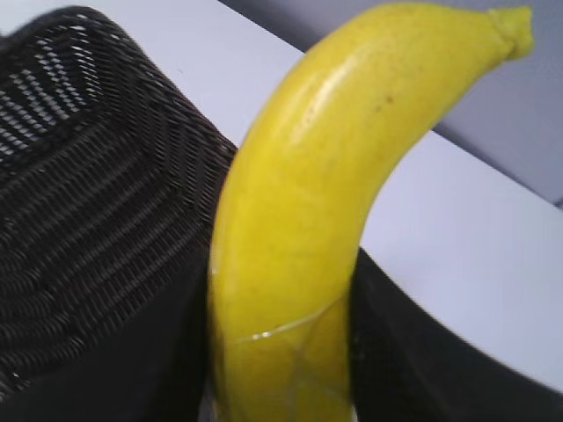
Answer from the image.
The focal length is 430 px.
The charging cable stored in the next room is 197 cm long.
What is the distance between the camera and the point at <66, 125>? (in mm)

about 382 mm

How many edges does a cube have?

A cube has 12 edges.

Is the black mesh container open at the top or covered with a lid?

The black mesh container is open at the top.

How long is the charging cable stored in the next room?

The charging cable is 197 cm long.

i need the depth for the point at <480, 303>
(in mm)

about 309 mm

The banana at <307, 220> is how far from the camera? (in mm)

about 83 mm

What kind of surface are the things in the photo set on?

A plain white tabletop

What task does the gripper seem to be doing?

Picking up or moving a banana

